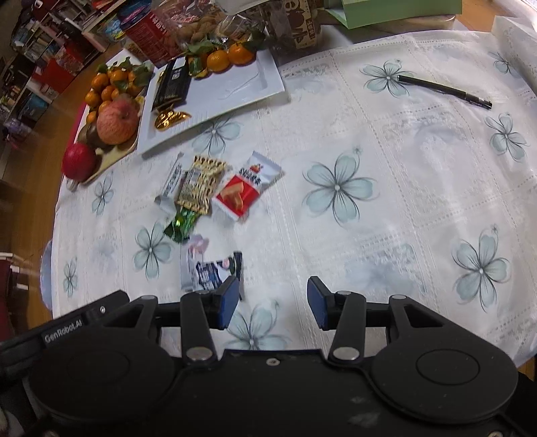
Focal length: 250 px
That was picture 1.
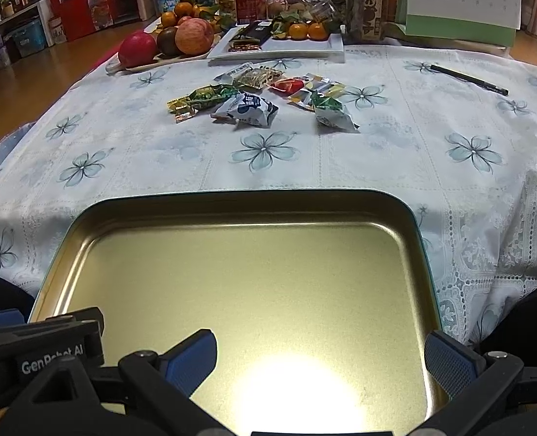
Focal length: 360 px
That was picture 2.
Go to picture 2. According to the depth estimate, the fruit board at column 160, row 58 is seventy-two centimetres from the camera.
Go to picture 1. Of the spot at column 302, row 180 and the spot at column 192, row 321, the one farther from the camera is the spot at column 302, row 180.
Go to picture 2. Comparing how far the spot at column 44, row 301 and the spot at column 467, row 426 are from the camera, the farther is the spot at column 44, row 301.
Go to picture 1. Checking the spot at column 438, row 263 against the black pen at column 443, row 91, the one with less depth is the spot at column 438, row 263.
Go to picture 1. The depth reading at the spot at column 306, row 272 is twenty-five centimetres.
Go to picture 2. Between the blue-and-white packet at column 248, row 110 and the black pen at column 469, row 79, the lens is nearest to the blue-and-white packet.
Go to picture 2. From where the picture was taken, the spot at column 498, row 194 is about thirty-three centimetres away.
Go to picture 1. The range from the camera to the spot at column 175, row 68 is thirty-eight centimetres.
